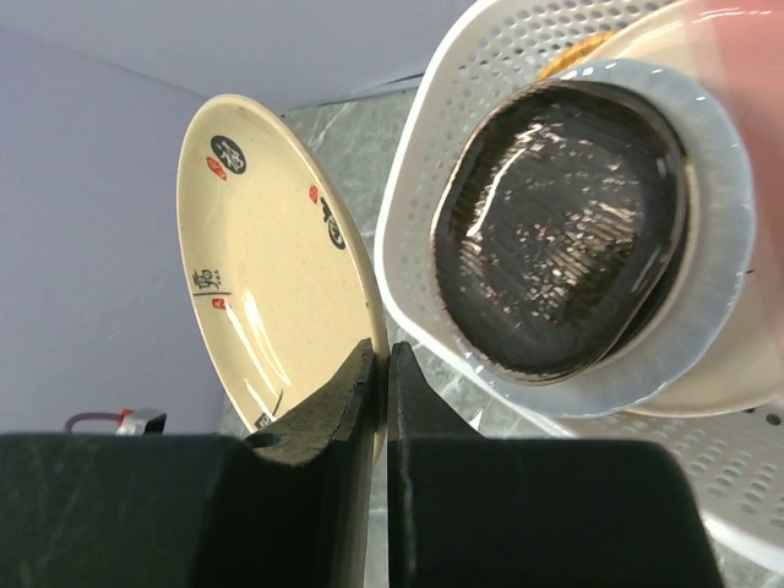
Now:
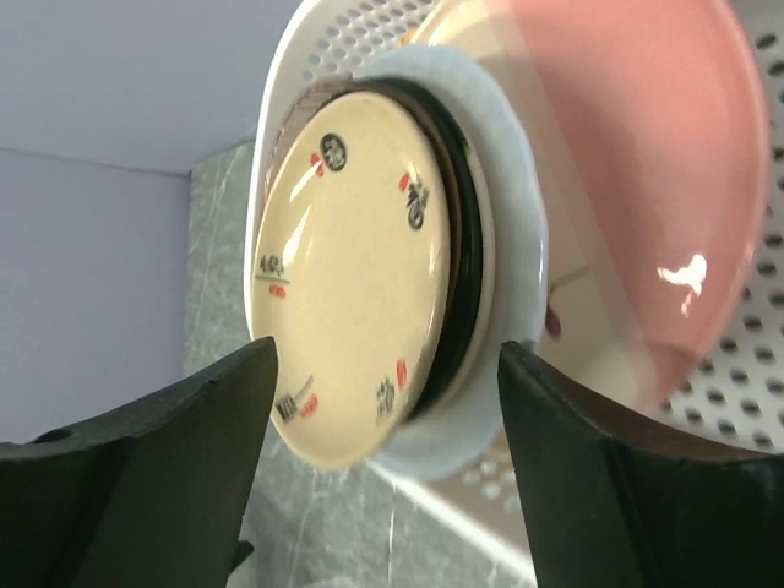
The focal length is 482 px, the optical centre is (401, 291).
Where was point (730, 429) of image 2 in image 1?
out of view
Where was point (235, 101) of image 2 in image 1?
[363, 61]
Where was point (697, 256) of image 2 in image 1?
out of view
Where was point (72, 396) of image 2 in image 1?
[143, 310]
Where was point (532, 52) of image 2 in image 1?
[731, 80]
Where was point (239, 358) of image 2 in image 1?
on the gripper
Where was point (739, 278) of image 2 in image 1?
out of view
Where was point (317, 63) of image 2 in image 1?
[485, 46]
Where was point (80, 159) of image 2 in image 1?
[184, 89]
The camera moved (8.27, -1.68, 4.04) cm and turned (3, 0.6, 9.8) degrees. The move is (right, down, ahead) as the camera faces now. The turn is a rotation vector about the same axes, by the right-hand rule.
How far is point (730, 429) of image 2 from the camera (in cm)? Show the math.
In image 1: out of view, so can't triangulate
Depth by eye: about 18.8 cm
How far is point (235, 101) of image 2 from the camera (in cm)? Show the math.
In image 1: (363, 61)
Lens distortion: small
Without the rotation = (363, 61) rotated by (-3, -0.6, -9.8) degrees = (323, 101)
Shift in x = 323 - 235 = 88 px
Pixels from centre = 323 - 401 = -78 px
Depth = (focal length * move right - pixels from centre * move ahead) / shift = (482 * 8.27 - (-78) * 4.04) / 88 = (3986.14 - (-315.12)) / 88 = 4301.26 / 88 = 48.9 cm
